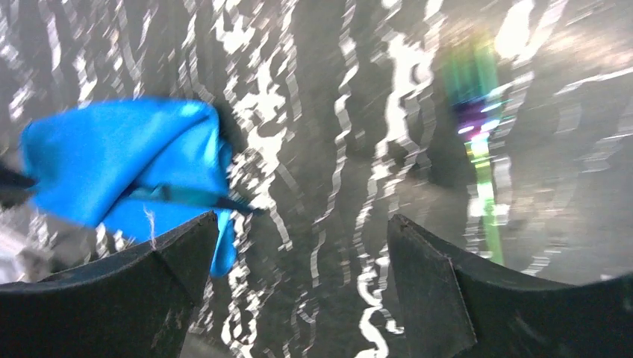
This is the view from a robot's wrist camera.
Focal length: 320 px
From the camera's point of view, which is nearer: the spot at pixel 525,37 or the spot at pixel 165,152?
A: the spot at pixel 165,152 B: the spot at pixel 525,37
B
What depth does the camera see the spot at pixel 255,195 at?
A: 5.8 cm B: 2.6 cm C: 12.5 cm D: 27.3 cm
D
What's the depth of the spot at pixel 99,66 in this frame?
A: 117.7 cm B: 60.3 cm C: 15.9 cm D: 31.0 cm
D
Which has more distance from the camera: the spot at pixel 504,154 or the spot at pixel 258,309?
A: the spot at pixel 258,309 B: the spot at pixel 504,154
A
